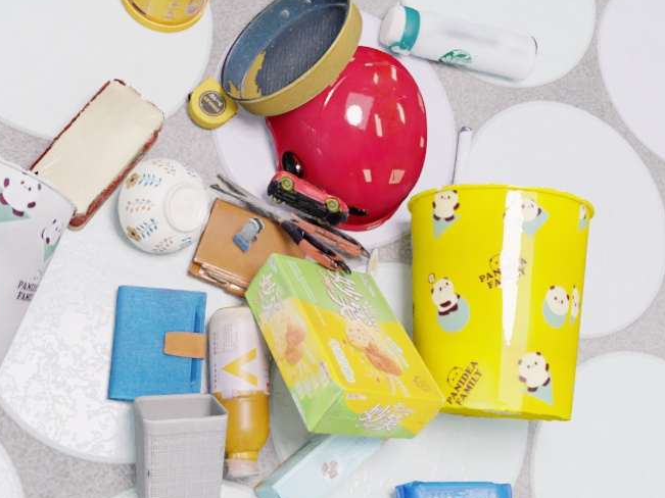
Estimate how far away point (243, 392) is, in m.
1.037
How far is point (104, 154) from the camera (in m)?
1.055
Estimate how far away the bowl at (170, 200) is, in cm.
109.3
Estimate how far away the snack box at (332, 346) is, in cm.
105.3
